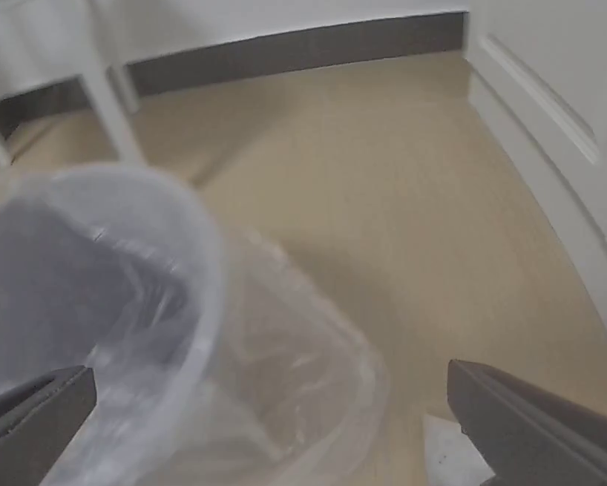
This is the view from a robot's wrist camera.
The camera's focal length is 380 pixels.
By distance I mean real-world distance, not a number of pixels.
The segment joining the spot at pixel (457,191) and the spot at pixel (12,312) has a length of 53 cm.
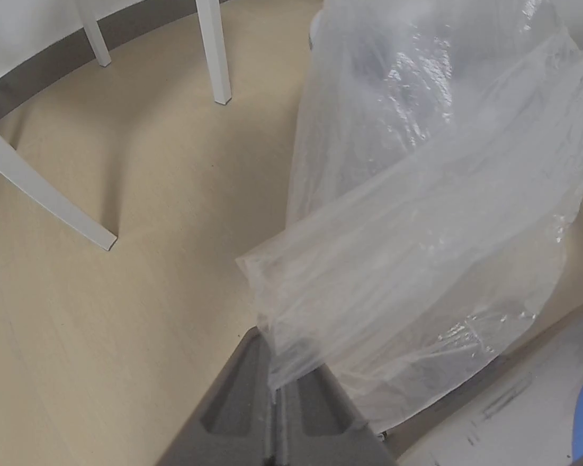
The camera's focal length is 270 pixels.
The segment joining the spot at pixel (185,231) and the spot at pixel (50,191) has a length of 19 cm.
